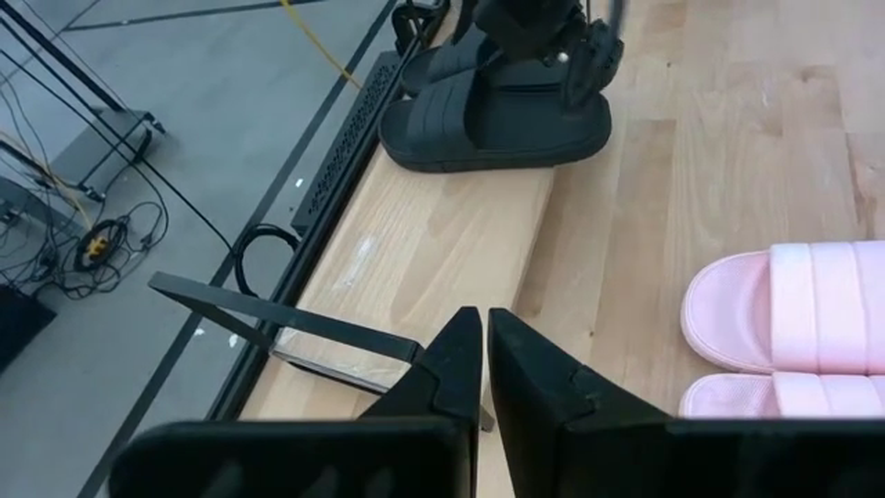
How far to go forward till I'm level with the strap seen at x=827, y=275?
0.174 m

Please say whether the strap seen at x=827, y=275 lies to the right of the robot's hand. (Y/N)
Y

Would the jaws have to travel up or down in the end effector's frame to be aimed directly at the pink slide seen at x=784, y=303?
down

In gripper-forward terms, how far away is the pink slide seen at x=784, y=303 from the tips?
0.169 m

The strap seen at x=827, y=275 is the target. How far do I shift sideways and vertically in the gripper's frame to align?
right 0.241 m, down 0.058 m

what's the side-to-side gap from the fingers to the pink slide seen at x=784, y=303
right 0.214 m

